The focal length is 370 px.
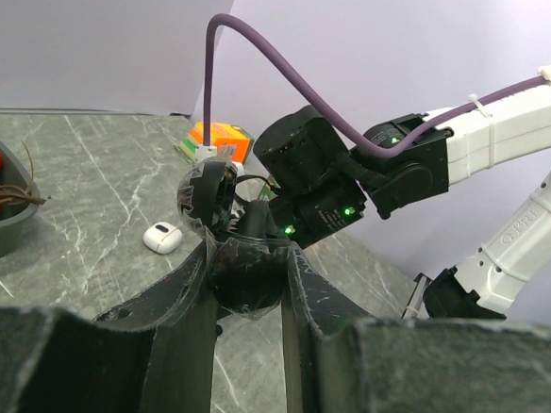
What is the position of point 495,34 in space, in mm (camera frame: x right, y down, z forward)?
(386, -302, 645)

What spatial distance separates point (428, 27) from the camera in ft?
2.28

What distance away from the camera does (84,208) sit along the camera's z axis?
0.51 m

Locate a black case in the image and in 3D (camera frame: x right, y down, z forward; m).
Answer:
[243, 277], at (-0.009, 0.020, 0.105)

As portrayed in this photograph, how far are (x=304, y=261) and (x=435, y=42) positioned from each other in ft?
2.38

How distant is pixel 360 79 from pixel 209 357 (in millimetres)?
757

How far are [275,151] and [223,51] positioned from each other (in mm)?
728

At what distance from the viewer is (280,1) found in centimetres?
83.0

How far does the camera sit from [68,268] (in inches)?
16.22

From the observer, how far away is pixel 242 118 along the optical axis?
0.94 m

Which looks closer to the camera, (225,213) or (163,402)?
(163,402)

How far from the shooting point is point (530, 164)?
65.8 cm

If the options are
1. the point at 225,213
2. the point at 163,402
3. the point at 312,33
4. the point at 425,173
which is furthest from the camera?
the point at 312,33

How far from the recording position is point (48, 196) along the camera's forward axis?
1.622 feet

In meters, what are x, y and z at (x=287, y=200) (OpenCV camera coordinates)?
(0.011, -0.006, 0.356)

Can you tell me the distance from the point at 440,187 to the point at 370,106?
0.49 m

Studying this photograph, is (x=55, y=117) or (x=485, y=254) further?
(x=55, y=117)

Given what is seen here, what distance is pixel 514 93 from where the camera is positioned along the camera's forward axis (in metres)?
0.34
